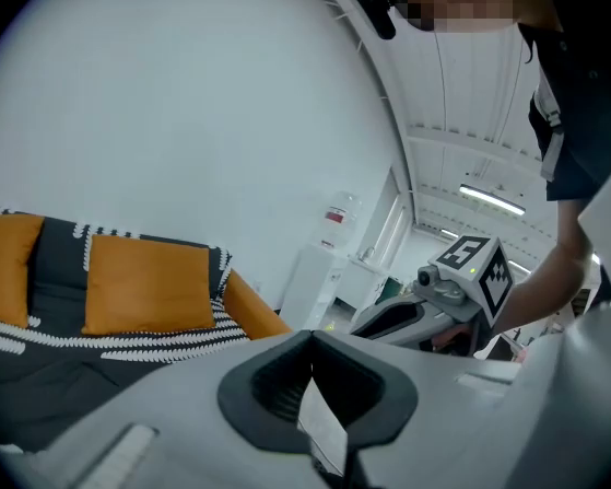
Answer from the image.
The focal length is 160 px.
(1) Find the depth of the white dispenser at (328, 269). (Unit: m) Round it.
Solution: 1.3 metres.
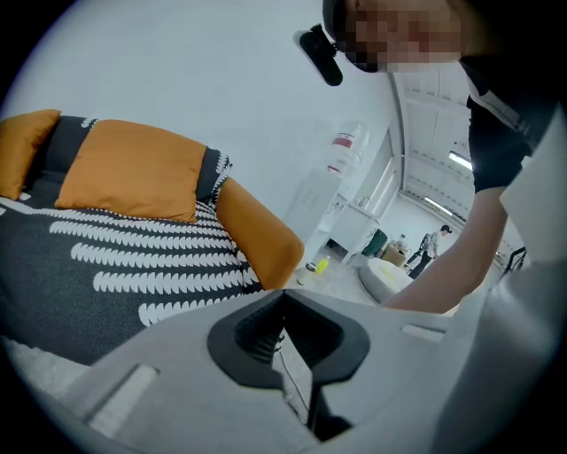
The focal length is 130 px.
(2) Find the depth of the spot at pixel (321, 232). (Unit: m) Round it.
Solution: 1.1 metres.
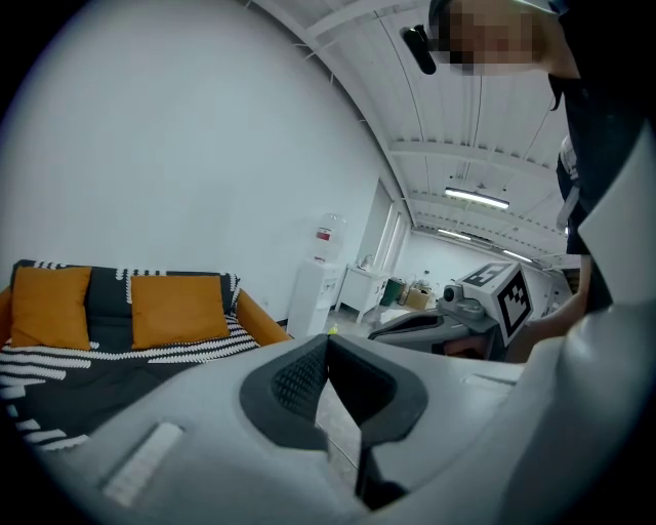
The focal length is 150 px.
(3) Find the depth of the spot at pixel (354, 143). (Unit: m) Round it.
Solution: 1.7 metres.
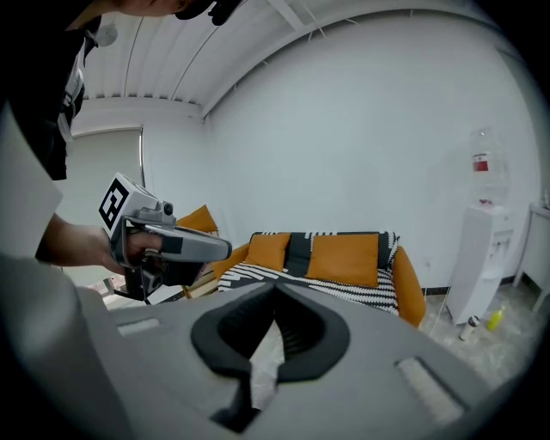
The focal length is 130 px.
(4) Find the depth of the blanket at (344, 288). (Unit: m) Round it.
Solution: 0.8 metres.
